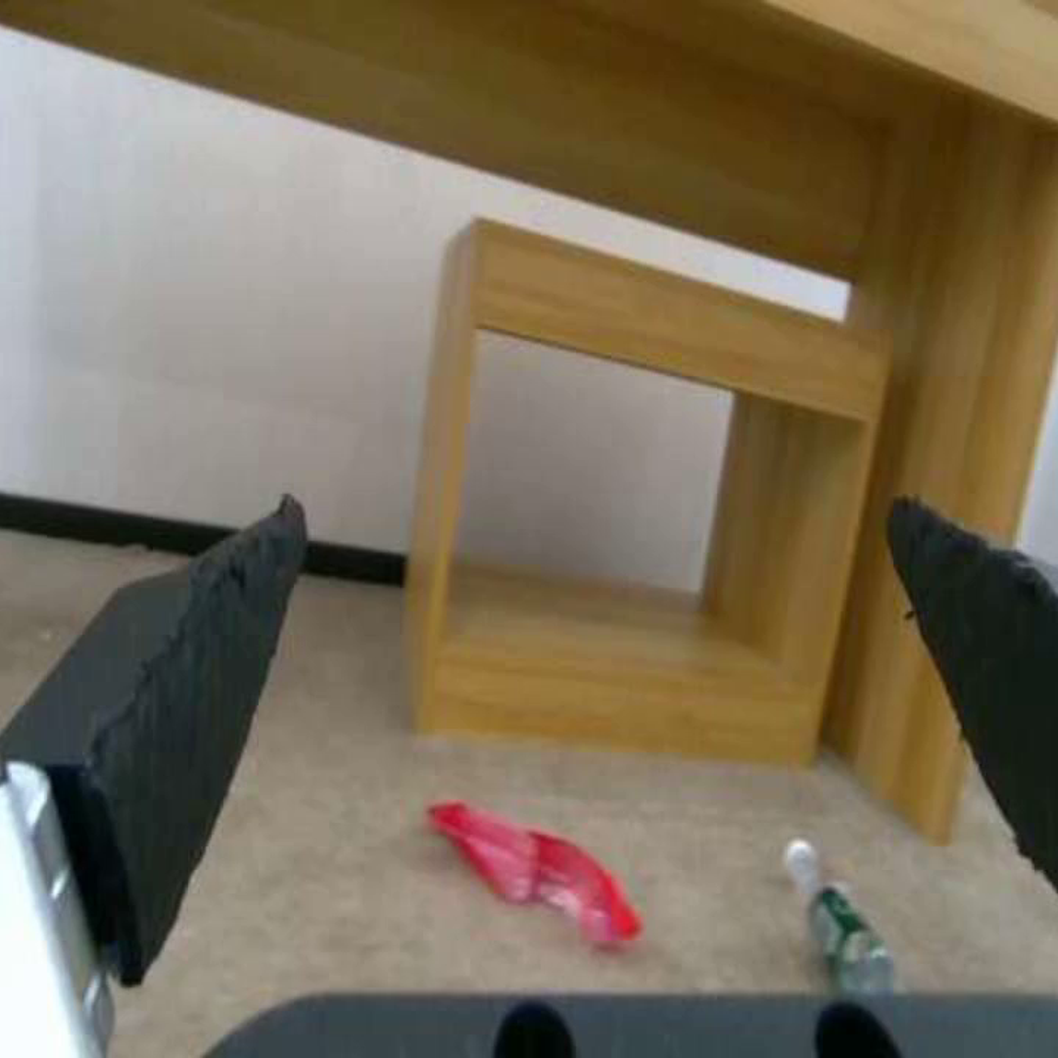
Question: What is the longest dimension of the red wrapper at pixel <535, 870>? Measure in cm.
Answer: 22.4 cm

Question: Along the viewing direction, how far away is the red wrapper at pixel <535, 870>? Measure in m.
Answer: 0.666 m

